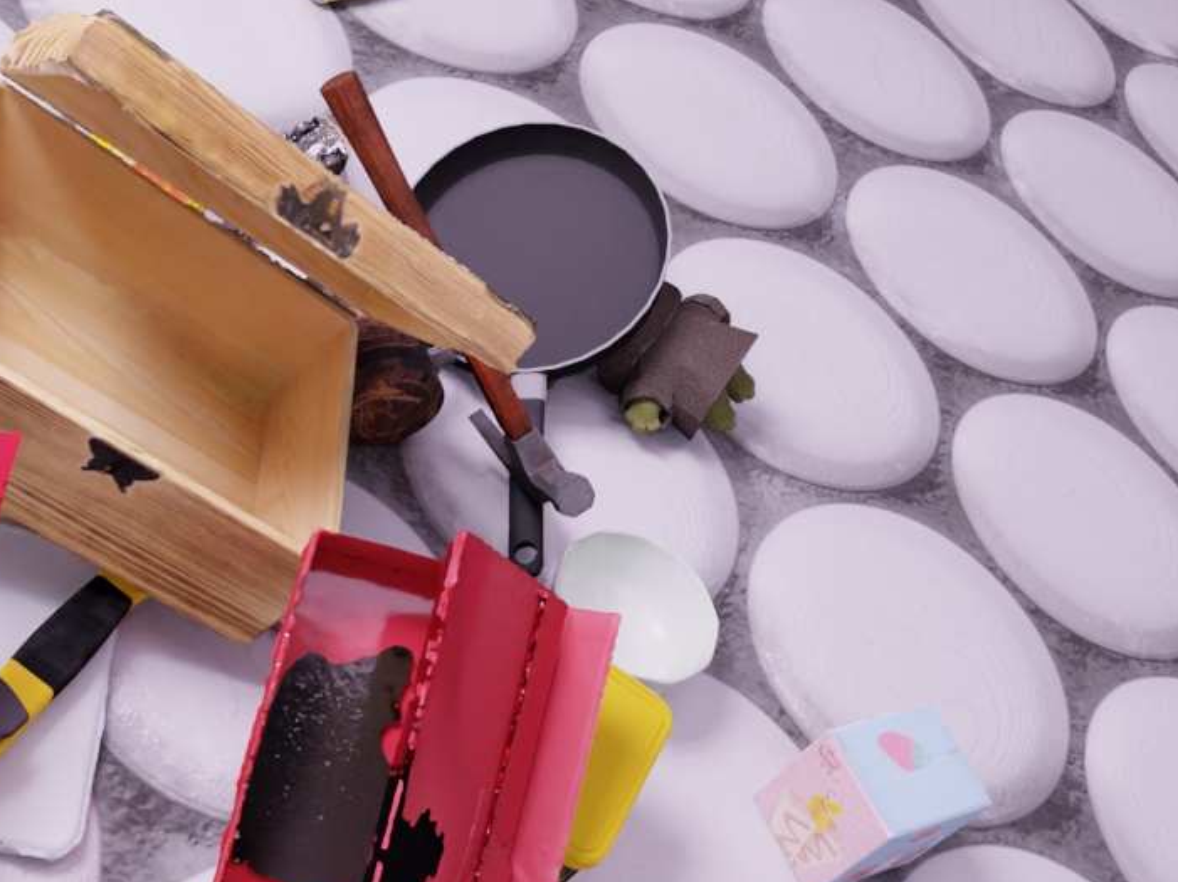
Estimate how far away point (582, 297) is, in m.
1.08
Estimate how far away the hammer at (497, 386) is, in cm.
96.9
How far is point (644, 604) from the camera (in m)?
0.98
